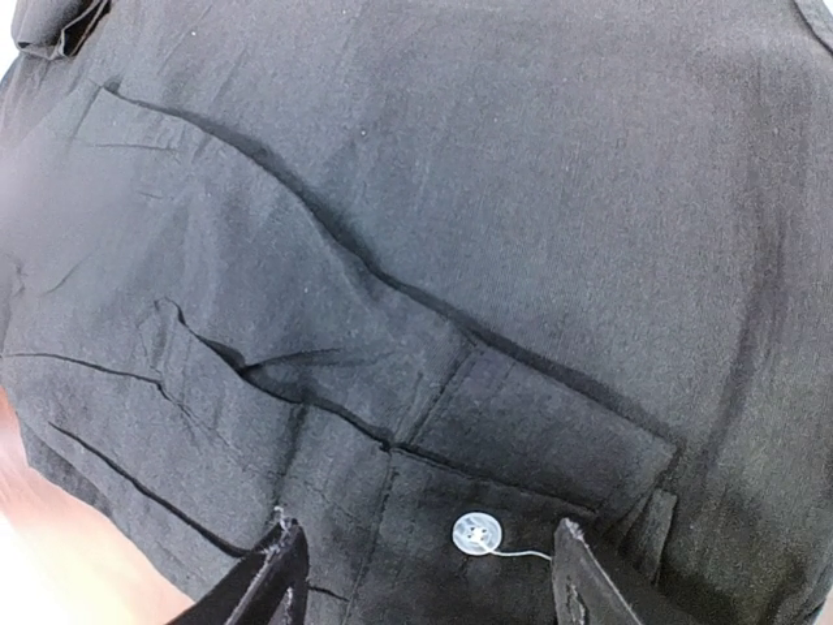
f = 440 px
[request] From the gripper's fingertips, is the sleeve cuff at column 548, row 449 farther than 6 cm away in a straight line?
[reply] no
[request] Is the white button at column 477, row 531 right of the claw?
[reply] yes
